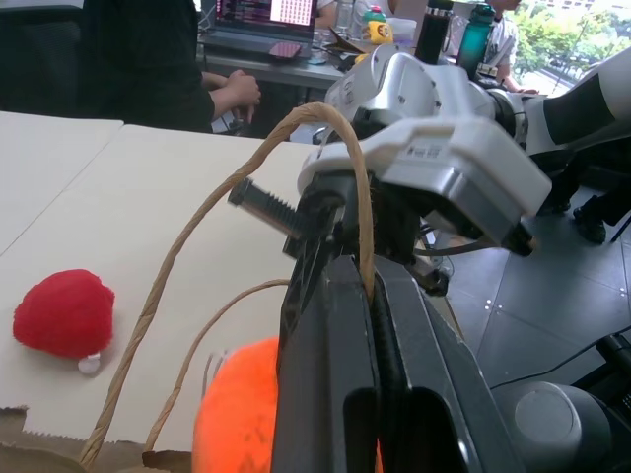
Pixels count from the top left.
I'd like the distance from the camera to pixel (x=513, y=414). Tell me briefly. Answer: Seen from the camera, pixel (x=513, y=414) lies at a depth of 381 mm.
Which of pixel (x=540, y=438) or pixel (x=2, y=333) is the shorter distance from the camera? Tell me briefly. Answer: Between pixel (x=540, y=438) and pixel (x=2, y=333), the lens is nearest to pixel (x=2, y=333).
Is distance camera to pixel (x=616, y=95) smaller than 120 mm? Answer: nope
In this picture, how far from the camera is pixel (x=560, y=160)? Tell me briefly. Answer: Pixel (x=560, y=160) has a depth from the camera of 307 mm.
I'd like to know which is nearer the camera: pixel (x=37, y=295) or pixel (x=277, y=50). Tell me briefly. Answer: Measured from the camera, the closer of pixel (x=37, y=295) and pixel (x=277, y=50) is pixel (x=37, y=295).
